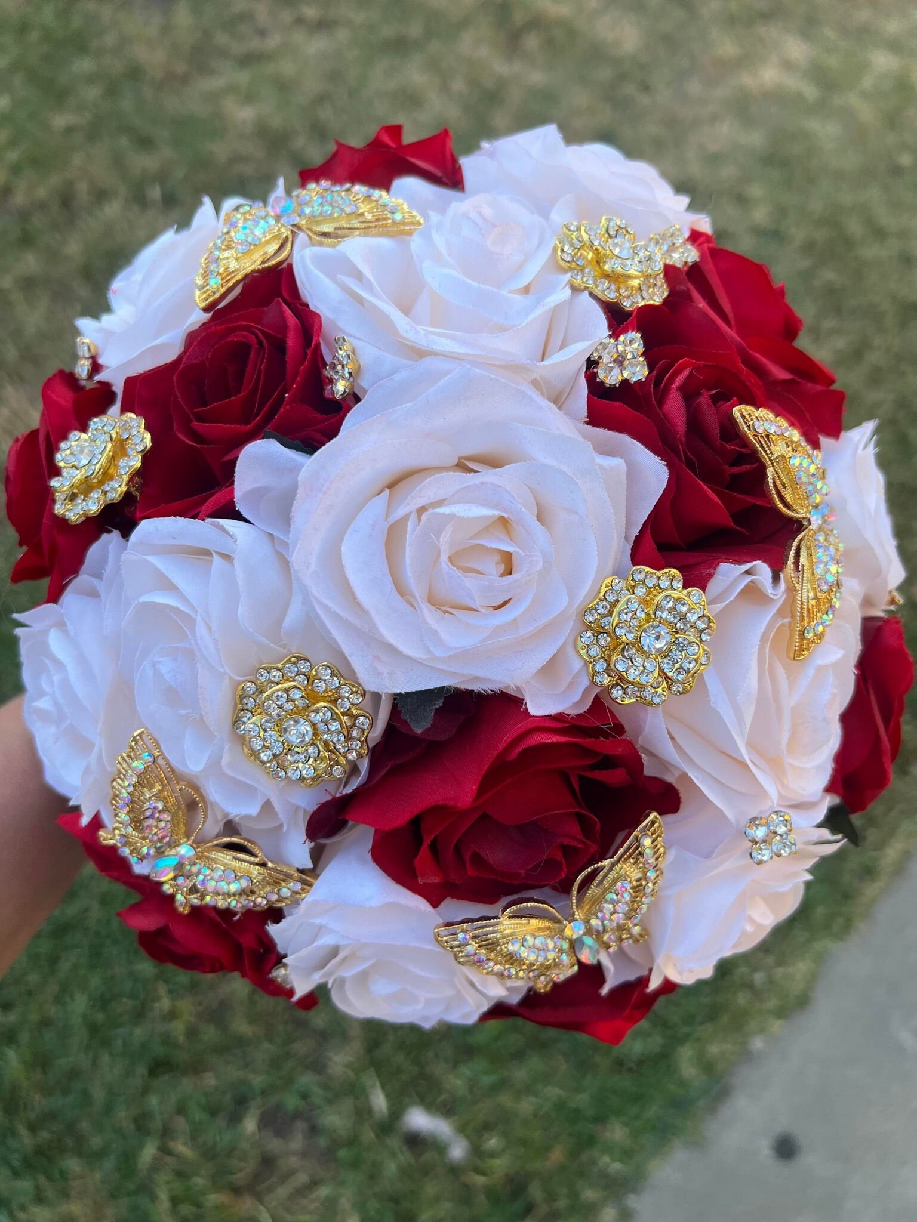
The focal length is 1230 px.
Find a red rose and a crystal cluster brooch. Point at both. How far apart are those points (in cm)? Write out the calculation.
Red rose: pixel (500, 801), depth: about 28.2 cm
Crystal cluster brooch: pixel (646, 637), depth: about 27.6 cm
Gap across the image: about 5.0 cm
Depth gap = 28.2 - 27.6 = 0.6 cm
Straight-line distance = sqrt(gap across the image^2 + depth gap^2) = sqrt(5.0^2 + 0.6^2) = 5.0 cm
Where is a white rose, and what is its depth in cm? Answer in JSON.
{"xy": [456, 533], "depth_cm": 26.9}
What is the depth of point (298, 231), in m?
0.33
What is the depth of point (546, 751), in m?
0.28
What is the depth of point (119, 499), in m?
0.32
